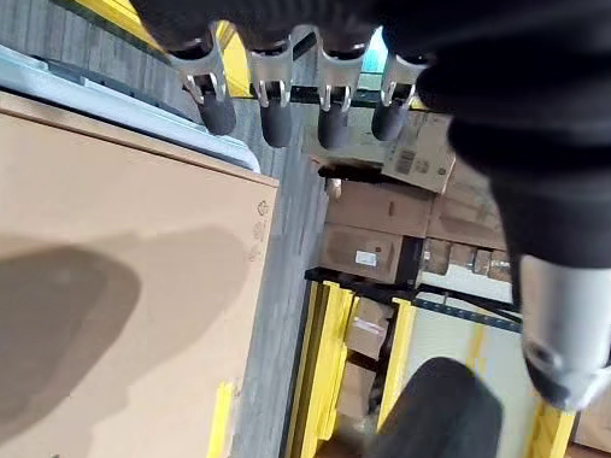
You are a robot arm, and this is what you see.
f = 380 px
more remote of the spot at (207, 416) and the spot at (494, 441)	the spot at (207, 416)
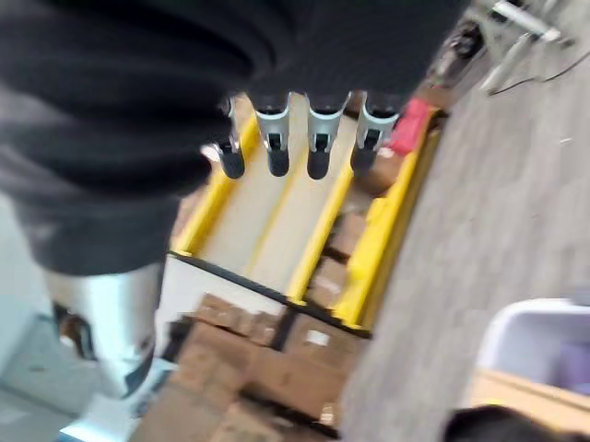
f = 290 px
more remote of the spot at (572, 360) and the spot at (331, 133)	the spot at (572, 360)
